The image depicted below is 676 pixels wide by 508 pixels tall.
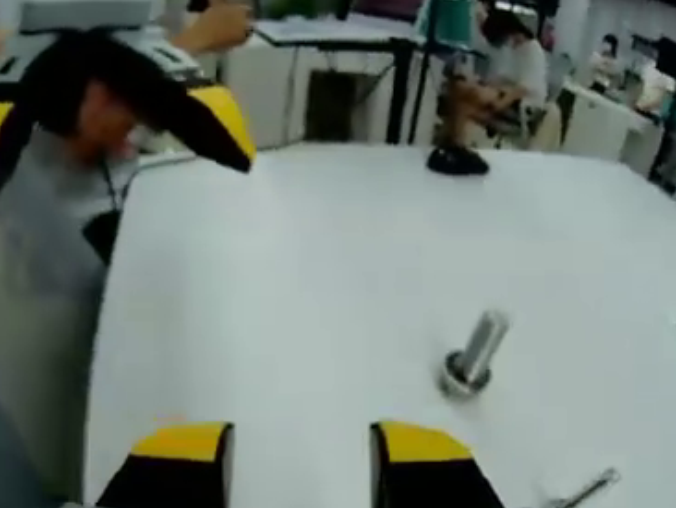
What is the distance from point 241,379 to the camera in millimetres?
238

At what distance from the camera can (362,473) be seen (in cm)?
19.6

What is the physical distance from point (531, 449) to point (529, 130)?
216.6cm

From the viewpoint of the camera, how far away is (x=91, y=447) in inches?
6.91

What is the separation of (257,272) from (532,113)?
2121 millimetres

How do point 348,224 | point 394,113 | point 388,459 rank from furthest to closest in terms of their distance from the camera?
point 394,113, point 348,224, point 388,459

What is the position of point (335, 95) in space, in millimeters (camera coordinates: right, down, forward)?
(1, -871, 2036)

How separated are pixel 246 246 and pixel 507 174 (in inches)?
17.73

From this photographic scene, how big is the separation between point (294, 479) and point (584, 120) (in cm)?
299.0

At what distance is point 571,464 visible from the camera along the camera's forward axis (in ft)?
0.66

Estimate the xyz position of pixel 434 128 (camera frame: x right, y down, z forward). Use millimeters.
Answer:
(592, -742, 2214)

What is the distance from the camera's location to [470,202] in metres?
0.49

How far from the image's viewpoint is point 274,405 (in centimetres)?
22.6

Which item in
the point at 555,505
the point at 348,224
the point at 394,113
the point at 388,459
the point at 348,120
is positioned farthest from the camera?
the point at 348,120

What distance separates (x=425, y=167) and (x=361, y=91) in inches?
65.19

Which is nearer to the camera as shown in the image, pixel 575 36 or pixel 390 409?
pixel 390 409

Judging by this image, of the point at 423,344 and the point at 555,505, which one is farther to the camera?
the point at 423,344

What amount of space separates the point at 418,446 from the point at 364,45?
0.68 metres

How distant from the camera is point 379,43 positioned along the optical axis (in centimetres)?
62.0

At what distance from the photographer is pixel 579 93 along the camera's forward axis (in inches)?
89.54

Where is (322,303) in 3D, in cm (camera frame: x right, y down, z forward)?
(-1.2, 3.9, 30.6)

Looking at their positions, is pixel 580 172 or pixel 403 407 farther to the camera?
pixel 580 172

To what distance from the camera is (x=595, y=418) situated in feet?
0.76
